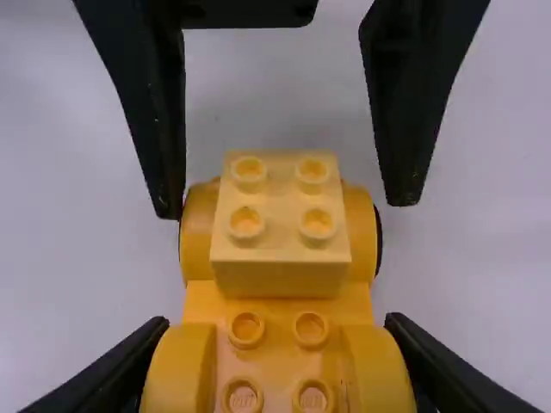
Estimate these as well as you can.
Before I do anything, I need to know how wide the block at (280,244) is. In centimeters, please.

3.3 cm.

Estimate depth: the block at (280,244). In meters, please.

0.080 m.

